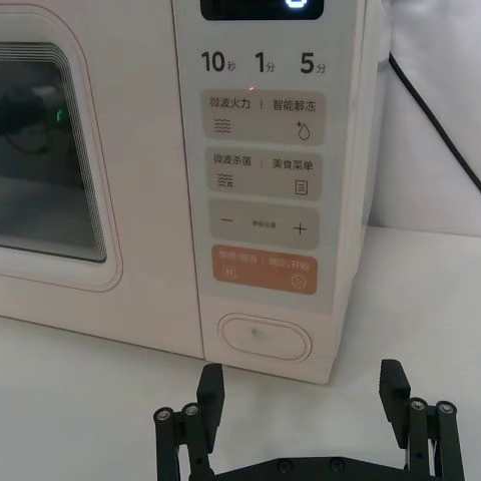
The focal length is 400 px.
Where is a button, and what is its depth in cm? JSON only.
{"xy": [269, 338], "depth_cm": 23.2}
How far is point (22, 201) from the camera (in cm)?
24.9
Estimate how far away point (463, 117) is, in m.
0.417
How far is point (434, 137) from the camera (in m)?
0.437
